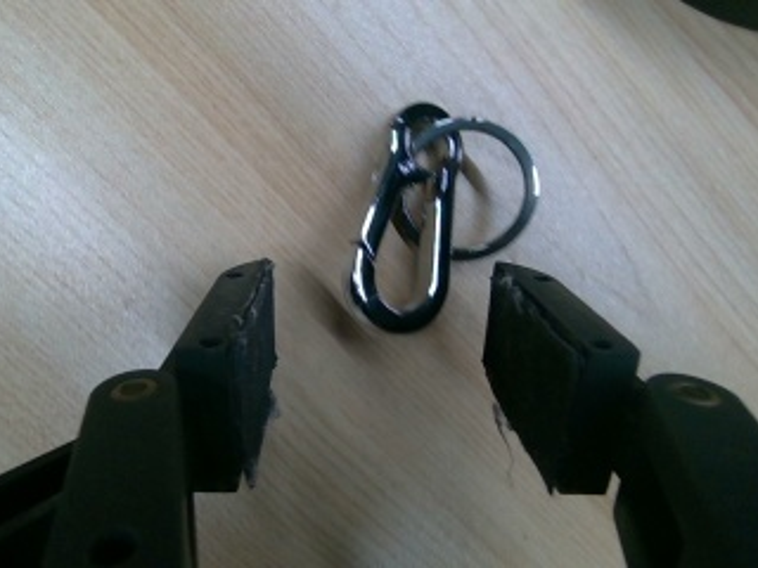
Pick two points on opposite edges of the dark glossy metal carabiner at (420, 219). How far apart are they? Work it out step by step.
True size ≈ 1.7 cm
Opposite edges: (371, 208), (451, 227)
Size in pixels = √((451 − 371)² + (227 − 208)²) = 82 px
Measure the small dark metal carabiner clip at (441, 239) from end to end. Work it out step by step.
True size ≈ 4.9 cm
Opposite edges: (415, 330), (476, 119)
Size in pixels = √((476 − 415)² + (330 − 119)²) = 220 px
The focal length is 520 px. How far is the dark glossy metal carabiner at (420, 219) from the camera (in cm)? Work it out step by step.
Depth = focal length × true size / size in pixels = 520 × 1.7 / 82 = 10.8 cm
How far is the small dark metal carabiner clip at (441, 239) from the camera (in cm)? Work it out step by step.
Depth = focal length × true size / size in pixels = 520 × 4.9 / 220 = 11.6 cm
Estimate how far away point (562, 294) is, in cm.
8.2
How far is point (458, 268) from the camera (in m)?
0.116
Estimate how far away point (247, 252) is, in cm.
11.1
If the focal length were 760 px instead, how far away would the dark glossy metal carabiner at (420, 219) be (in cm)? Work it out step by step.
Depth = focal length × true size / size in pixels = 760 × 1.7 / 82 = 15.8 cm
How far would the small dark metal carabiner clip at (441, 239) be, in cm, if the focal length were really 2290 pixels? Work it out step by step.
Depth = focal length × true size / size in pixels = 2290 × 4.9 / 220 = 51.0 cm
